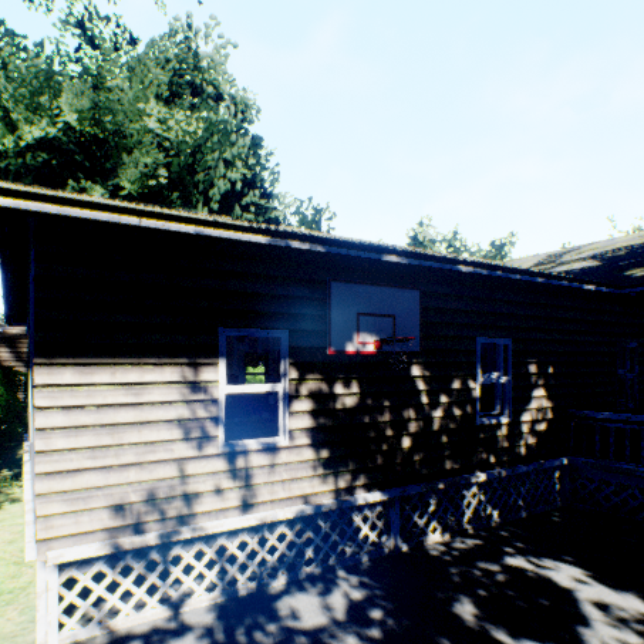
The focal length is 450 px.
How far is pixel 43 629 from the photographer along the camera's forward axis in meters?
4.38

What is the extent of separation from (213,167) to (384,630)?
2557 cm

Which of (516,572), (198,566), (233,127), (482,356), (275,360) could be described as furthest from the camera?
(233,127)

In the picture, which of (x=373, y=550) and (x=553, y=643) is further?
(x=373, y=550)

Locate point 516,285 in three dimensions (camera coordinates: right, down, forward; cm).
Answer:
(346, -61, 868)

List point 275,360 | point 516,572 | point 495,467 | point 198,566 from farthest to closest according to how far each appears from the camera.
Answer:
point 275,360 → point 495,467 → point 516,572 → point 198,566

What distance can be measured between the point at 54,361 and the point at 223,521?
9.22 ft

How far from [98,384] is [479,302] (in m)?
6.70

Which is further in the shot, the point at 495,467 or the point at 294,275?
the point at 495,467

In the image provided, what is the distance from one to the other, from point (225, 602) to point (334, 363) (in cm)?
357

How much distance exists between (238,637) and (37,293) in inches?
173

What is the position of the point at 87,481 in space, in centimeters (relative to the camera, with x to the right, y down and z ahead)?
(-263, 178, 471)

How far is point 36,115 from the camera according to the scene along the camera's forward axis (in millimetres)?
22005

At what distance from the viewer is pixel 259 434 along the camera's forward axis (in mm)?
13318

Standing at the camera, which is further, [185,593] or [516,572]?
[516,572]

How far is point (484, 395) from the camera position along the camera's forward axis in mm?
11775

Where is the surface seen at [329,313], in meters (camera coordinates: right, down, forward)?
(0.08, -0.09, 6.35)

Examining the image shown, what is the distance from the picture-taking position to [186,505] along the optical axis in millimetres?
5315

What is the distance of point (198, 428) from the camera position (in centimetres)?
549

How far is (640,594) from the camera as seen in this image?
240 inches

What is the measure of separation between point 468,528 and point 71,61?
3624 cm

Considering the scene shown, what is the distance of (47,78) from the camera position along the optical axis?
69.8 ft

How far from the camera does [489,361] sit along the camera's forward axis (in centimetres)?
1173
